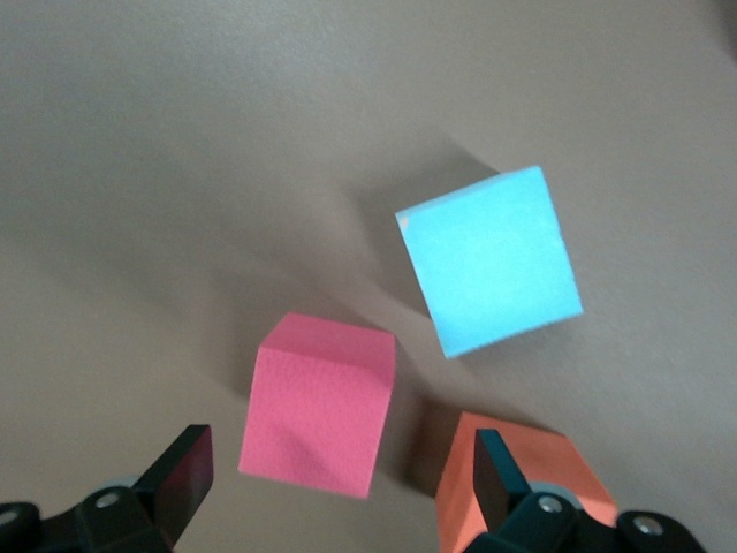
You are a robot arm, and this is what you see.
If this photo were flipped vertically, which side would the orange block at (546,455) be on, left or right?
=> right
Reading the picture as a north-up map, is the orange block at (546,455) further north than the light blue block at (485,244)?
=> no
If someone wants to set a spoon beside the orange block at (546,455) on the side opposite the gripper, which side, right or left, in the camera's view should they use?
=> right
